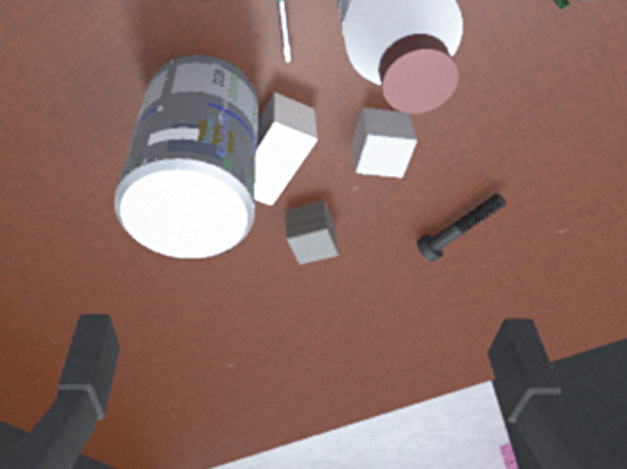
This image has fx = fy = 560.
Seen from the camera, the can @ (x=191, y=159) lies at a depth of 26.8 centimeters.
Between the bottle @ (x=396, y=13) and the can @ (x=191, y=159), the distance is 11.7 centimeters.
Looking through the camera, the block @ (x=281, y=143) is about 35.4 centimeters away.
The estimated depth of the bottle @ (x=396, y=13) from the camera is 22.5 centimeters.
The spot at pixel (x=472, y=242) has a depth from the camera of 48.8 centimeters.
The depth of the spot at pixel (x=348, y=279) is 51.8 centimeters.
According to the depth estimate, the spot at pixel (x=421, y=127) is 39.3 centimeters from the camera.
